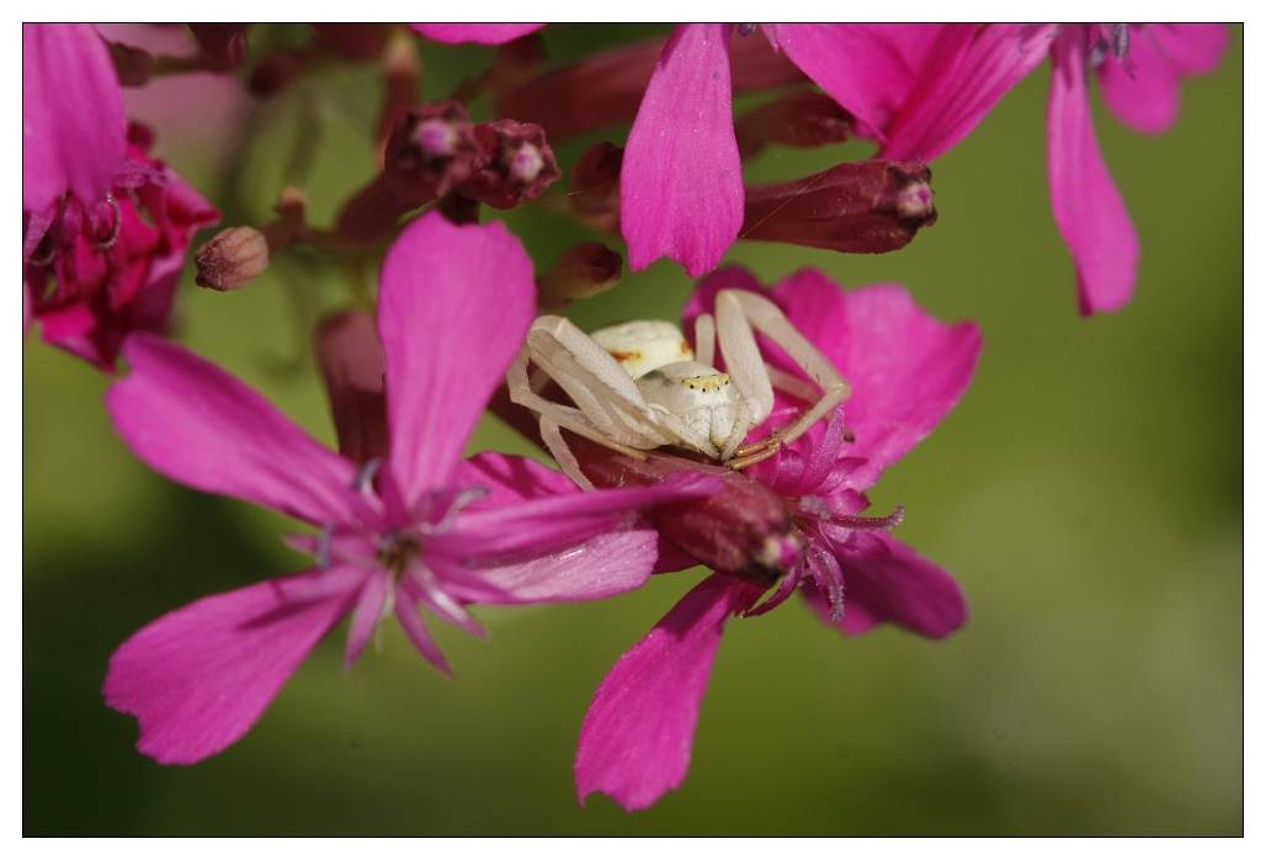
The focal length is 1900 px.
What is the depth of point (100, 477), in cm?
8.1
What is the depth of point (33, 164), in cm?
5.5
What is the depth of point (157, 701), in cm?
5.6
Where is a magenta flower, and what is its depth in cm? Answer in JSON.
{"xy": [367, 508], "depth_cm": 5.4}
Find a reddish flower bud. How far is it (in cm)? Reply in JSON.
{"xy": [709, 521], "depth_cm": 5.8}
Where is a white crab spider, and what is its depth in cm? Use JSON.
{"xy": [673, 383], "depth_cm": 6.3}
